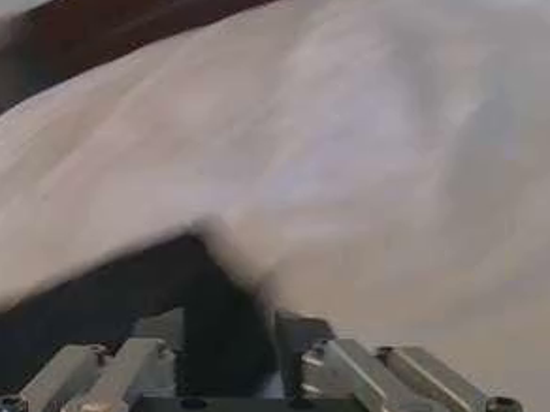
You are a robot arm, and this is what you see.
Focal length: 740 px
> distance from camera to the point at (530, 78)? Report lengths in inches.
17.8 in
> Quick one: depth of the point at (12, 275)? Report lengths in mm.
503 mm
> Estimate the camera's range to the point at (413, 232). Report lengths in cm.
33.2 cm
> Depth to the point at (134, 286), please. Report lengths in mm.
335 mm
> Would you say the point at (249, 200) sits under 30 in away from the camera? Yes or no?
yes
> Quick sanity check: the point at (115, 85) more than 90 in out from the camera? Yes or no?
no
